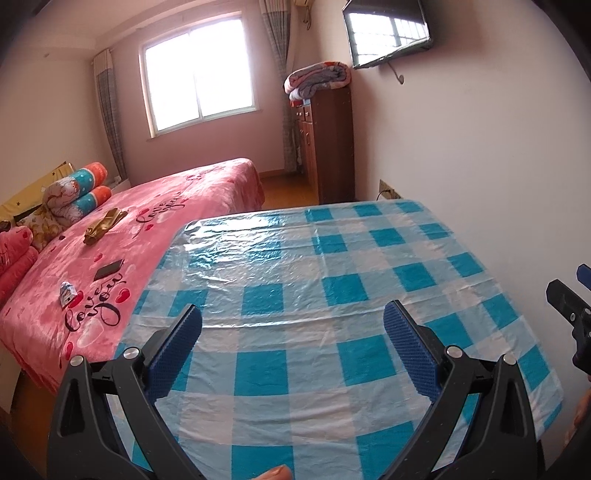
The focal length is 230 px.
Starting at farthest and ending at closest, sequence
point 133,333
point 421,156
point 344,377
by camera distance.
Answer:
1. point 421,156
2. point 133,333
3. point 344,377

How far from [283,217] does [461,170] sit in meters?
0.61

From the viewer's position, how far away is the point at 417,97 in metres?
0.67

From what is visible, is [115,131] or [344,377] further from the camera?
[115,131]

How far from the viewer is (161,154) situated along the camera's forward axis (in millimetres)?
2408

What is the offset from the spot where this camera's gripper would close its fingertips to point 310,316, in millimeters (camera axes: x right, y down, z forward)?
(23, 59, 144)

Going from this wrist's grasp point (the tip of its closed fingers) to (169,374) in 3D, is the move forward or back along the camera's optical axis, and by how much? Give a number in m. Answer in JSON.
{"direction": "back", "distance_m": 0.061}

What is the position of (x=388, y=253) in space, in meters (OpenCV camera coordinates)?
(0.164, 0.020, 0.363)

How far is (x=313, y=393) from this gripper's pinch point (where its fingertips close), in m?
0.13

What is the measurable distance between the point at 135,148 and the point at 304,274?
313.7cm

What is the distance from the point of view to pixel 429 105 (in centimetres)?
62.1

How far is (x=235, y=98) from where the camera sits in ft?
7.44

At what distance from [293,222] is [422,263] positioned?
10.68 inches

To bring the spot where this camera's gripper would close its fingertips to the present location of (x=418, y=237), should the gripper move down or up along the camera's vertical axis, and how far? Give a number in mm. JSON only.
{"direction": "up", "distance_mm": 41}

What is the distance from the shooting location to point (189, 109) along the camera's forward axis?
226.8 cm

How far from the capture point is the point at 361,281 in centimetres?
31.5

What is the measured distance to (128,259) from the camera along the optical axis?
63.0 cm

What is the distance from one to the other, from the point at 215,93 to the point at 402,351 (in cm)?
296.8

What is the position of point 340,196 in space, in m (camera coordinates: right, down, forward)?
(0.391, -0.368, 1.795)

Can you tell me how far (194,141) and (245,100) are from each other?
31.29 inches

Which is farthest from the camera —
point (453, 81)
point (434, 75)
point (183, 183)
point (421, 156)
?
point (183, 183)

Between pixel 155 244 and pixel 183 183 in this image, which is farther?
pixel 183 183

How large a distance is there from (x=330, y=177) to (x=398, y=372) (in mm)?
1651

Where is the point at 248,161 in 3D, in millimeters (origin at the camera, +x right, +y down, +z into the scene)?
(-347, -635, 1701)

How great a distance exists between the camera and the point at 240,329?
0.26 m

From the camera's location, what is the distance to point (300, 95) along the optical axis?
52.25 inches

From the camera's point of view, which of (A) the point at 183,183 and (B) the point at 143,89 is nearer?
(A) the point at 183,183
